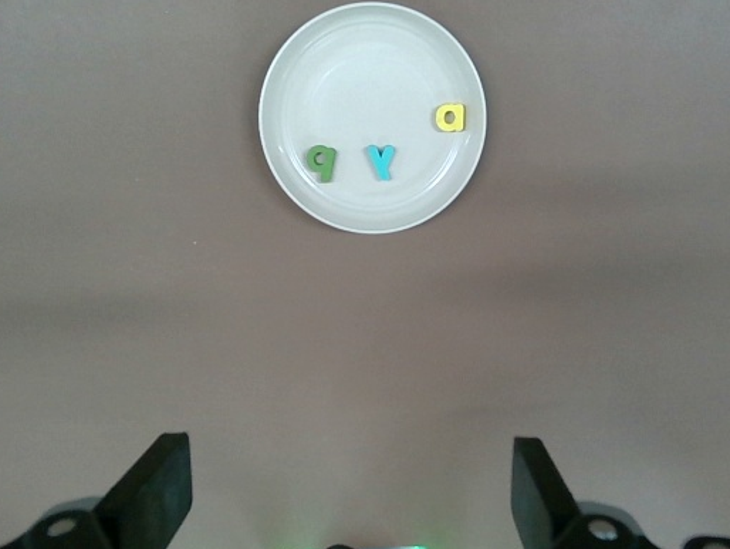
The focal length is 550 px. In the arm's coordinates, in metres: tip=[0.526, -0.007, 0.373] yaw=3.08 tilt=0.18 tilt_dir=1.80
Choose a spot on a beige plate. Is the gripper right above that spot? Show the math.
Beige plate: pixel (362, 56)
Spot straight below the gripper: (355, 200)
Offset right in the image ≈ 0.010 m
Offset up in the image ≈ 0.128 m
Image right, in the arm's axes = (cos(yaw), sin(yaw)) = (cos(3.08), sin(3.08)) = (-0.998, 0.062)
Image up, in the arm's axes = (-sin(yaw), cos(yaw)) = (-0.062, -0.998)
Move = offset right * image right + offset up * image up = 0.010 * (-0.998, 0.062) + 0.128 * (-0.062, -0.998) = (-0.018, -0.127) m
Goal = tip + move = (0.526, -0.007) + (-0.018, -0.127) = (0.508, -0.134) m
Distance to move = sqrt((-0.018)^2 + (-0.127)^2) = 0.128 m
Lined up (within 0.02 m)? 0.128 >= 0.02, so no
